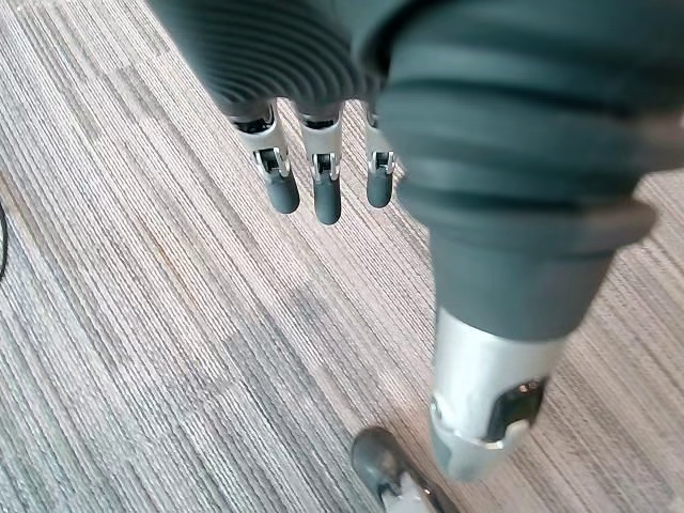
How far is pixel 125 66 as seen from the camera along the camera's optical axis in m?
0.466

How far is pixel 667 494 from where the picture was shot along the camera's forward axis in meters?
0.390

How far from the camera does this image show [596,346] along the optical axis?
0.432 m

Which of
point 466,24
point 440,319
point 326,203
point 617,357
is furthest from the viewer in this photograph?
point 617,357

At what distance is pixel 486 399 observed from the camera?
66 millimetres

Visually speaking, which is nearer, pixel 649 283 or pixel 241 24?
pixel 241 24

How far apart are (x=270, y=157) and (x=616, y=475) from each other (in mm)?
534

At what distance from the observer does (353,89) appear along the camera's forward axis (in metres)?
0.077

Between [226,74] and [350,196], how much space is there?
39.2 cm

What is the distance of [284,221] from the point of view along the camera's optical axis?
1.443 ft

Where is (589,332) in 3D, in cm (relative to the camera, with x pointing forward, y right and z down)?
(43.6, 32.4, 9.1)

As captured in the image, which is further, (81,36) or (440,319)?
(81,36)

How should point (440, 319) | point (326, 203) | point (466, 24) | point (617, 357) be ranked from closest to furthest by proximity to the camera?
point (466, 24), point (440, 319), point (326, 203), point (617, 357)

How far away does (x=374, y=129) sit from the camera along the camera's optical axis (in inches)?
5.23

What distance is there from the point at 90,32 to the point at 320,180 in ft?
1.907

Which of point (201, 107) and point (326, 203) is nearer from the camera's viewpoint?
point (326, 203)

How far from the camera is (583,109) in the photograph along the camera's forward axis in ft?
0.146

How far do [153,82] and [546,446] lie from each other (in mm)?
717

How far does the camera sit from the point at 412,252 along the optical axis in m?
0.447

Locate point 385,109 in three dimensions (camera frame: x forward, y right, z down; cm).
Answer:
(5.9, 0.6, -2.9)

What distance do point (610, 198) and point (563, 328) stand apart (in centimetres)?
2.4

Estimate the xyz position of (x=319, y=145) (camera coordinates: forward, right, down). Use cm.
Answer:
(13.2, -1.3, -4.9)

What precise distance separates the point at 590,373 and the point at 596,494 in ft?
0.459
